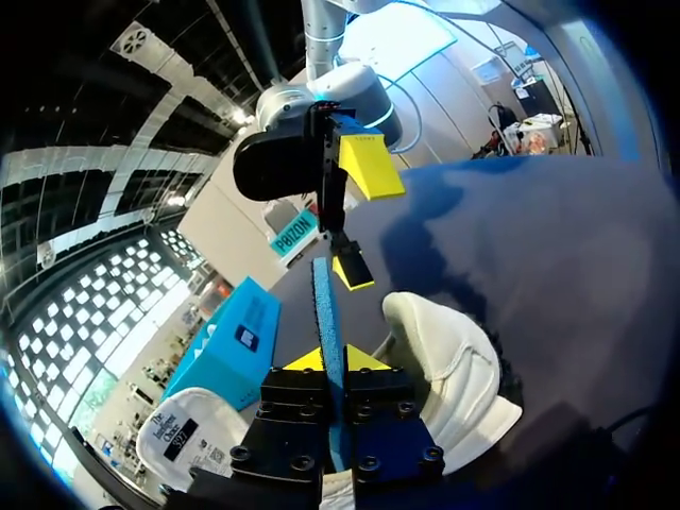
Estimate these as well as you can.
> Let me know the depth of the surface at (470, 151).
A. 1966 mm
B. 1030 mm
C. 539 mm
A
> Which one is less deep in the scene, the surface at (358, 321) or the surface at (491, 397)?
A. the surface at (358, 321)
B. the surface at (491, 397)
B
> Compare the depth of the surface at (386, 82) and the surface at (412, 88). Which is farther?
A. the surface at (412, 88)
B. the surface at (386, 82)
A
